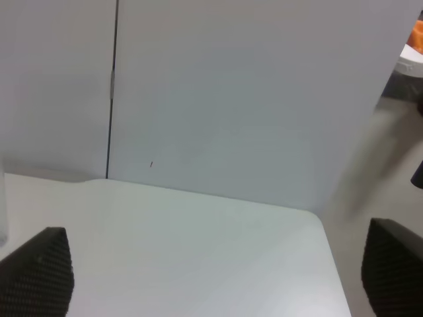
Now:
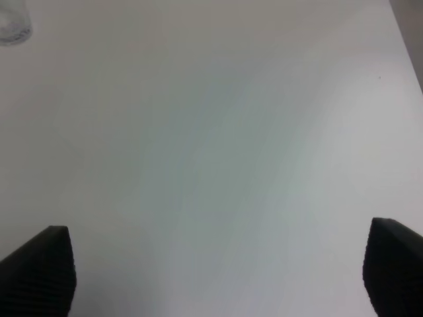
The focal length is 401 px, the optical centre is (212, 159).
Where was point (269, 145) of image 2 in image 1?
out of view
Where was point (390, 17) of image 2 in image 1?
[328, 248]
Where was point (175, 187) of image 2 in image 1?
out of view
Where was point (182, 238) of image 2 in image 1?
out of view
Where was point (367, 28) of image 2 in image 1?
[308, 258]
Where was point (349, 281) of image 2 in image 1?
out of view
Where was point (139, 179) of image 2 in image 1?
out of view
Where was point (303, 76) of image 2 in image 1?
[252, 305]
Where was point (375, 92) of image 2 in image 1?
out of view
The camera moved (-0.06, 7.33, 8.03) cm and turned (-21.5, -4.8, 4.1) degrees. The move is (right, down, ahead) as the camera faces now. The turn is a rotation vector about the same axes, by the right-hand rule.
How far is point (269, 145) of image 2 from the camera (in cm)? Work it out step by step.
Same point in image 1: out of view, so can't triangulate
Depth ≈ 39.1 cm
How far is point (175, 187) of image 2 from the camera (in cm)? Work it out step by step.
Same point in image 1: out of view, so can't triangulate
Depth ≈ 35.0 cm
